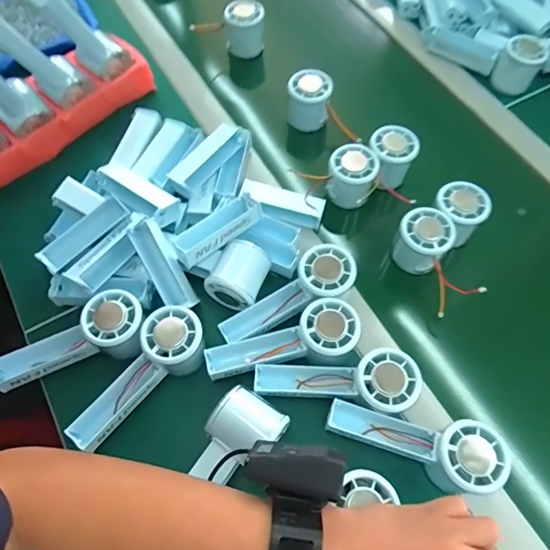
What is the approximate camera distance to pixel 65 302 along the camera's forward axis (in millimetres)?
483

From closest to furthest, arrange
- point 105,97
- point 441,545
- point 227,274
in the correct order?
point 441,545, point 227,274, point 105,97

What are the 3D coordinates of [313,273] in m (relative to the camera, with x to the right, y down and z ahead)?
(0.039, -0.001, 0.451)

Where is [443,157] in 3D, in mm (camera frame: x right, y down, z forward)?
(408, -285, 1078)

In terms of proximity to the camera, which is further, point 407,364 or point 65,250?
point 65,250

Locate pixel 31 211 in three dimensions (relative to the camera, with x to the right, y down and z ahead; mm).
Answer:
(-296, -77, 539)

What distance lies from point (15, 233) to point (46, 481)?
1.165 feet

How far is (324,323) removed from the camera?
1.388ft

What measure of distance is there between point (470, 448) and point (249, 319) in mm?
234

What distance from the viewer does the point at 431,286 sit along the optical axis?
111.7 cm

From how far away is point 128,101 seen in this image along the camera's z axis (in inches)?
24.58

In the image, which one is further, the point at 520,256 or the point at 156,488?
the point at 520,256

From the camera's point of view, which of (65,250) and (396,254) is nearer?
(65,250)

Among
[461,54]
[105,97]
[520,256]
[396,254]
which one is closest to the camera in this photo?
[396,254]

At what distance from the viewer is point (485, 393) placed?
107.0 cm

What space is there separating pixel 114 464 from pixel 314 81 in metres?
0.497

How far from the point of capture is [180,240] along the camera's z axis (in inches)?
18.06

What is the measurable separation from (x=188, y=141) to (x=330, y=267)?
0.853ft

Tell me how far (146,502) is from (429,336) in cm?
95.8

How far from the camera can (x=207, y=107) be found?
0.944 metres

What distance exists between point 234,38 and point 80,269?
441 millimetres

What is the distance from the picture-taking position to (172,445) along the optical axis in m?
0.472

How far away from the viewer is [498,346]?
1.049m
